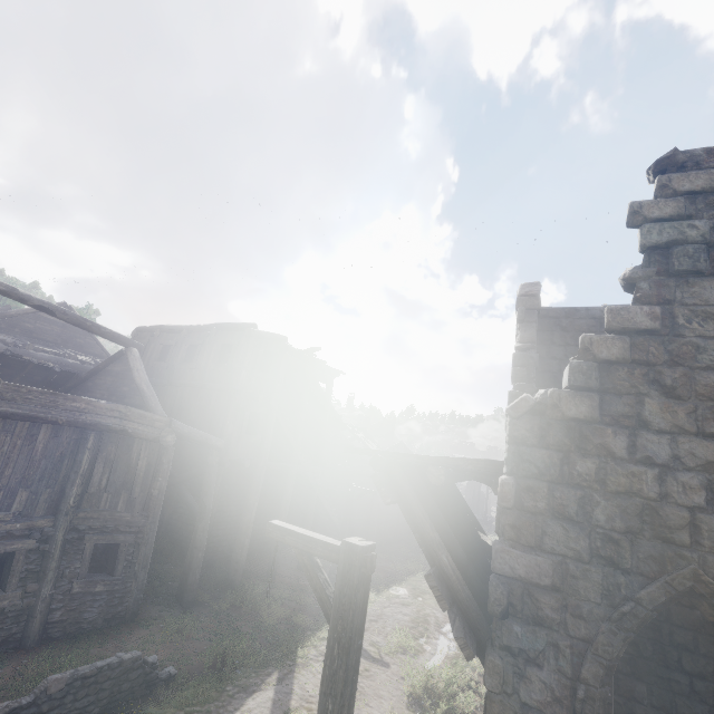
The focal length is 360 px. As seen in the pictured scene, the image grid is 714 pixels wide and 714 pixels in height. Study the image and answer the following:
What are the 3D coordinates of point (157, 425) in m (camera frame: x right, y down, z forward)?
(-6.38, 2.20, 11.45)

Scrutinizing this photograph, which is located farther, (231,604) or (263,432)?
(263,432)

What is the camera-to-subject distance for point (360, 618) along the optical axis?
3.82 m

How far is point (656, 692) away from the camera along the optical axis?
296 inches

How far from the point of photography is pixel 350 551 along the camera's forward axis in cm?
392

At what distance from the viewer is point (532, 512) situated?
181 inches

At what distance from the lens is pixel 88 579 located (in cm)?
973

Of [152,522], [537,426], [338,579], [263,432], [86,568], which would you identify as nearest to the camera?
[338,579]

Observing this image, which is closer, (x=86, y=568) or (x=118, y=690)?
(x=118, y=690)

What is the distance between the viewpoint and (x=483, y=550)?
8195 millimetres

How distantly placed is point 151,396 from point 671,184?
47.3 ft

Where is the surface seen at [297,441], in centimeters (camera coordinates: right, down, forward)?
(-303, 427, 1811)

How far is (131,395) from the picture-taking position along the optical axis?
13.4 m

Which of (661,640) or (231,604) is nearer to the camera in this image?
(661,640)

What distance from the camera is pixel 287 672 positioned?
959 centimetres

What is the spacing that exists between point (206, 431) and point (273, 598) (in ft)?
24.0

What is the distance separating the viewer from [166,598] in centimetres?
1245

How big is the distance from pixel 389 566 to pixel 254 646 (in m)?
13.2

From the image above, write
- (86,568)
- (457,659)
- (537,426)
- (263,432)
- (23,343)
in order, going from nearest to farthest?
(537,426), (86,568), (457,659), (263,432), (23,343)

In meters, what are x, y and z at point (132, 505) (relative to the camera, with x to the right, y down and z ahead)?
(-6.77, 4.48, 10.75)

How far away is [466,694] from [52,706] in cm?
968

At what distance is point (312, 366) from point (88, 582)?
12.1 meters

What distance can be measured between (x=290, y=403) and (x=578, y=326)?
605 inches
